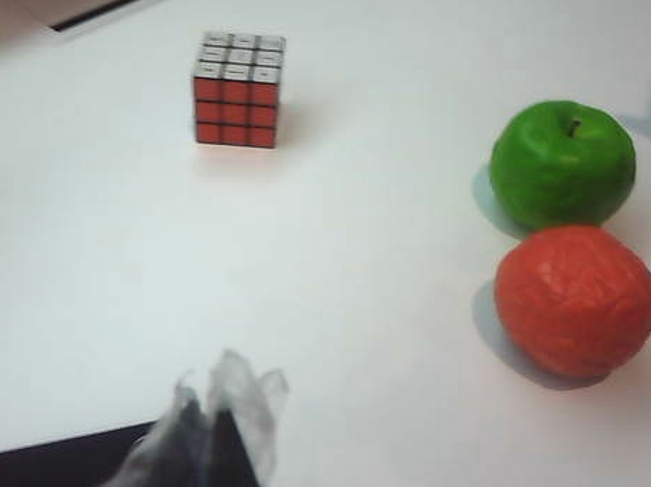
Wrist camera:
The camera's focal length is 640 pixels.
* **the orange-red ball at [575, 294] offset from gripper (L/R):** right 14.7 cm
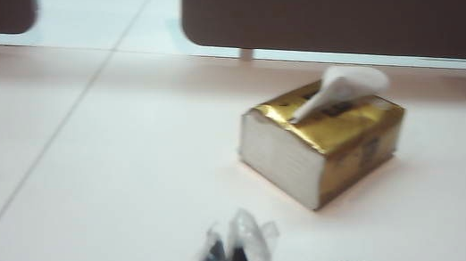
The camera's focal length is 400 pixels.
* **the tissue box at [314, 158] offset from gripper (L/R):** right 4.7 cm
